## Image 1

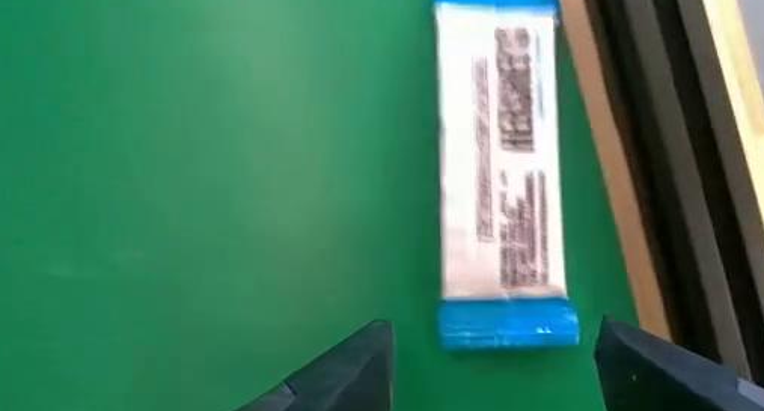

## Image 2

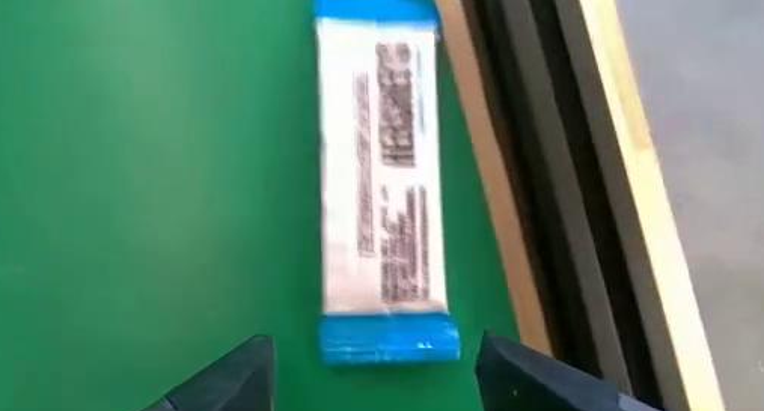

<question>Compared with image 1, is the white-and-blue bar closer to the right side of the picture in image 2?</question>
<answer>No</answer>
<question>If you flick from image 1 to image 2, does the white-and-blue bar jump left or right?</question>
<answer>Left</answer>
